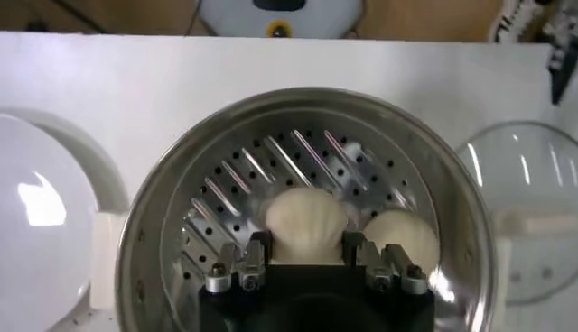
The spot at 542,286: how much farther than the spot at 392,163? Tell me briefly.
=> Roughly 0.169 metres.
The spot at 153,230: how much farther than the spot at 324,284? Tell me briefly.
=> Roughly 0.106 metres.
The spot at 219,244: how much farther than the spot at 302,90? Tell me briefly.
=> Roughly 0.074 metres.
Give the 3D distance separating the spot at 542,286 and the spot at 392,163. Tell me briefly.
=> The distance is about 0.392 metres.
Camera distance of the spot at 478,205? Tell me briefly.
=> Maybe 0.237 metres.
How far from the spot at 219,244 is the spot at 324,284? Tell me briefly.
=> It comes to 0.169 metres.
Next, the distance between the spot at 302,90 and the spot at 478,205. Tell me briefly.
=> 0.165 metres or so.
